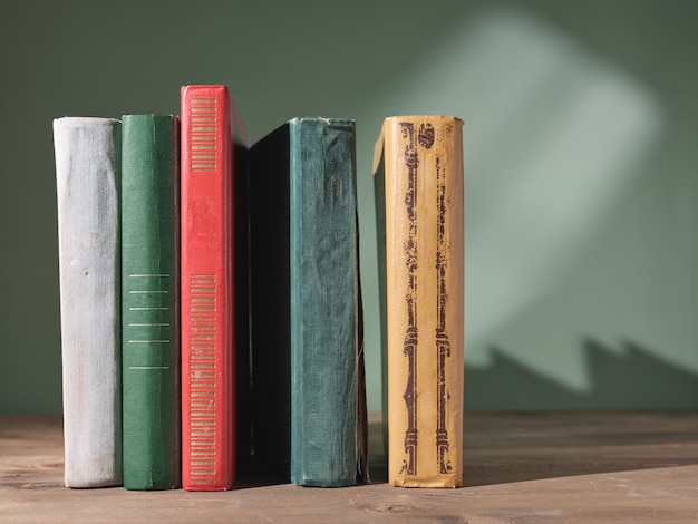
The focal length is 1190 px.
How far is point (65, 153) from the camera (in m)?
0.67
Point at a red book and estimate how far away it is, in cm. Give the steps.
Pixel: (207, 289)
Edge pixels: (207, 88), (207, 489)
Apparent size = 489 - 88 = 401 px
Physical size ≈ 22.1 cm
Distance from the camera = focal length · physical size / apparent size = 1190 · 22.1 / 401 = 65.6 cm
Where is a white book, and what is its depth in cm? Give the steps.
Pixel: (90, 298)
Edge pixels: (87, 120), (94, 485)
Apparent size = √((94 - 87)² + (485 - 120)²) = 365 px
Physical size ≈ 20.3 cm
Distance from the camera = focal length · physical size / apparent size = 1190 · 20.3 / 365 = 66.2 cm
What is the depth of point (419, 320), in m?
0.66
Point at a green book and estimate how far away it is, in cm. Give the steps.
Pixel: (148, 299)
Edge pixels: (148, 115), (152, 486)
Apparent size = √((152 - 148)² + (486 - 115)²) = 371 px
Physical size ≈ 20.6 cm
Distance from the camera = focal length · physical size / apparent size = 1190 · 20.6 / 371 = 66.1 cm
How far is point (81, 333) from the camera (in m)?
0.66
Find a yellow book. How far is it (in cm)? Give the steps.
Pixel: (420, 296)
Edge pixels: (417, 118), (427, 486)
Apparent size = √((427 - 417)² + (486 - 118)²) = 368 px
Physical size ≈ 20.4 cm
Distance from the camera = focal length · physical size / apparent size = 1190 · 20.4 / 368 = 66.0 cm
